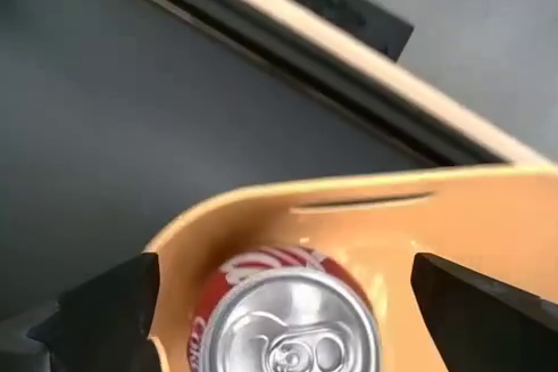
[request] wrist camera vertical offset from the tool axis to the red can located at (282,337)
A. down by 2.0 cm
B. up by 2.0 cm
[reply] A. down by 2.0 cm
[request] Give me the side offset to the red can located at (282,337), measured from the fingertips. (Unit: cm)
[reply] Left by 0.1 cm.
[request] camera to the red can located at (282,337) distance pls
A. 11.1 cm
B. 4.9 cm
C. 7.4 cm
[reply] A. 11.1 cm
